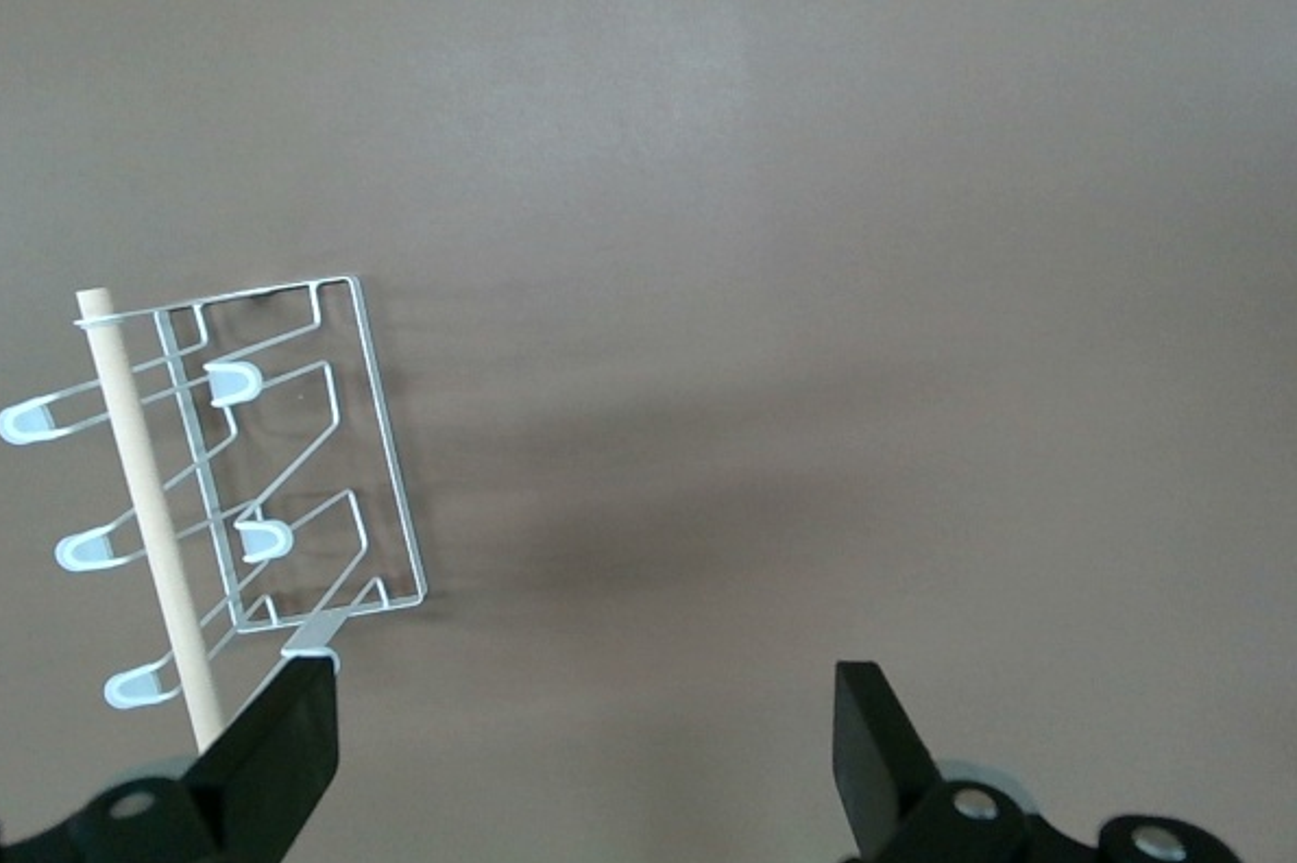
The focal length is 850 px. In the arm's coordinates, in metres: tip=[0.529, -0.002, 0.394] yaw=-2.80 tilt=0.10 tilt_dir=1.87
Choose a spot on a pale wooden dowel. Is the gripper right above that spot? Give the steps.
Pale wooden dowel: pixel (105, 336)
Spot straight below the gripper: (629, 338)
Error right in the image ≈ -0.232 m
Error up in the image ≈ 0.034 m
Image right, in the arm's axes = (cos(yaw), sin(yaw)) = (cos(-2.80), sin(-2.80)) = (-0.942, -0.335)
Image up, in the arm's axes = (-sin(yaw), cos(yaw)) = (0.335, -0.942)
Move = error right × image right + error up × image up = -0.232 × (-0.942, -0.335) + 0.034 × (0.335, -0.942) = (0.230, 0.046) m
Target = tip + move = (0.529, -0.002) + (0.230, 0.046) = (0.759, 0.044) m
Distance to move = √(0.230² + 0.046²) = 0.235 m
Lined up (within 0.02 m)? 0.235 ≥ 0.02, so no
